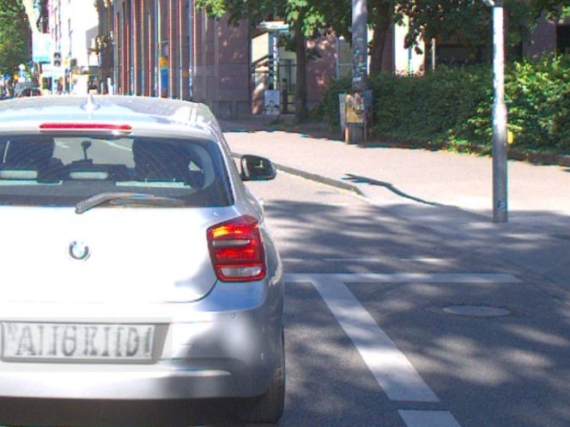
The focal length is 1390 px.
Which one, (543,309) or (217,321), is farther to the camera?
(543,309)

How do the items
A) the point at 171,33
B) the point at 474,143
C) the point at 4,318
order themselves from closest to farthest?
the point at 4,318 < the point at 474,143 < the point at 171,33

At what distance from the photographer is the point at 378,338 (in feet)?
27.8

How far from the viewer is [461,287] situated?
35.8 feet

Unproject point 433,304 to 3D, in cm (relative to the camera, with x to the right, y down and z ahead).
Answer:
(101, 60, 991)

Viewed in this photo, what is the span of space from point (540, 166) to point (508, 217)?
791cm

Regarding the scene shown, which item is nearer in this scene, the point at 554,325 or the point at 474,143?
the point at 554,325

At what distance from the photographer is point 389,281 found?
10987 millimetres

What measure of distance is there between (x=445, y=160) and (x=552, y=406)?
63.1ft

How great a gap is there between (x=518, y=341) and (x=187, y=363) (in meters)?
3.38

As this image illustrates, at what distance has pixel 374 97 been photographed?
35659 millimetres

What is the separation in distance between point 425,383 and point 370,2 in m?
35.4

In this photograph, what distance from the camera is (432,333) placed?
8.64 m

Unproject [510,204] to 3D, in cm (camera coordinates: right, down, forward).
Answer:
(278, -13, 1777)

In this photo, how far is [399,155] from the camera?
1097 inches

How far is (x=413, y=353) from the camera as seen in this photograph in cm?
800

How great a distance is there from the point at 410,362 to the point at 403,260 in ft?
15.9

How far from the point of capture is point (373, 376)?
24.1 ft

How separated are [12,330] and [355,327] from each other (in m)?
3.25

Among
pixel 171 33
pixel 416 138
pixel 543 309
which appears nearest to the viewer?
pixel 543 309

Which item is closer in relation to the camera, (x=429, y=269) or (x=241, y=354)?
(x=241, y=354)

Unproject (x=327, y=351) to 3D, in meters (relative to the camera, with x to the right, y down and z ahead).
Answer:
(0.23, 0.74, 8.01)

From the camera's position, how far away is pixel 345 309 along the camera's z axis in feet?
31.5
